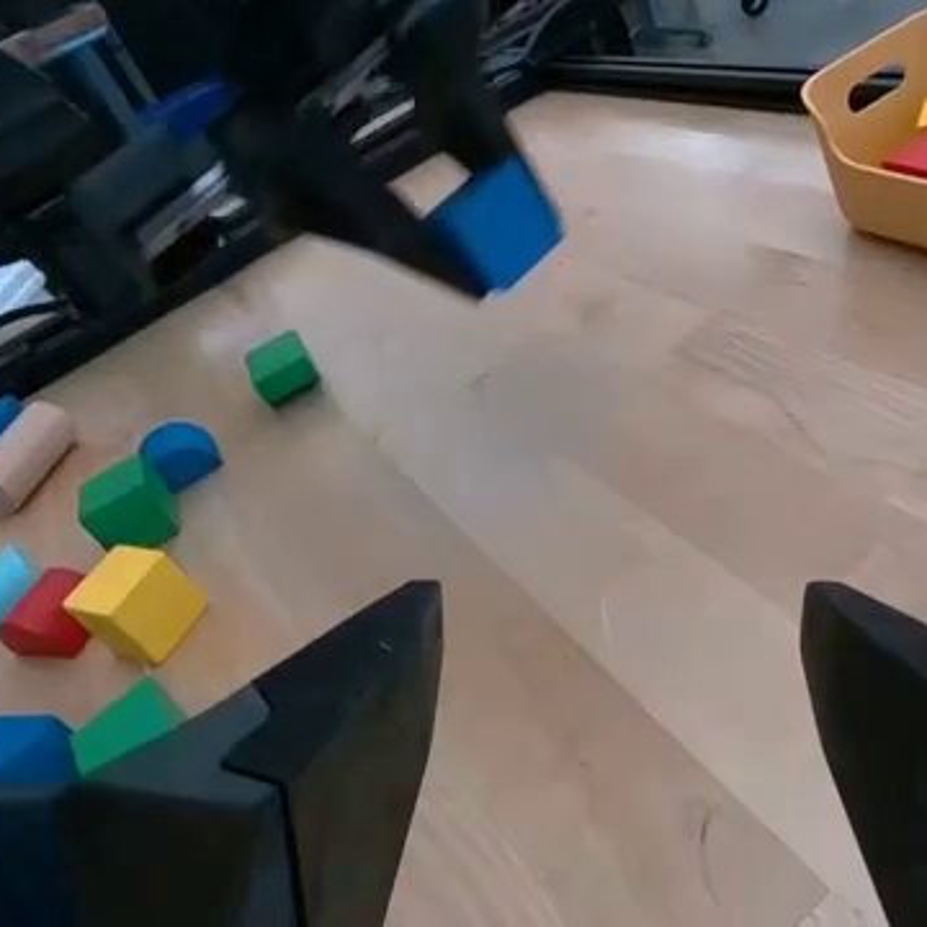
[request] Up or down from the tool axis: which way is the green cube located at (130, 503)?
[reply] Down
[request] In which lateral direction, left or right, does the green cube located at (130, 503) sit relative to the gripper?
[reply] Left
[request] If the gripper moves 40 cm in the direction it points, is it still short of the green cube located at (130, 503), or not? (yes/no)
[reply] No
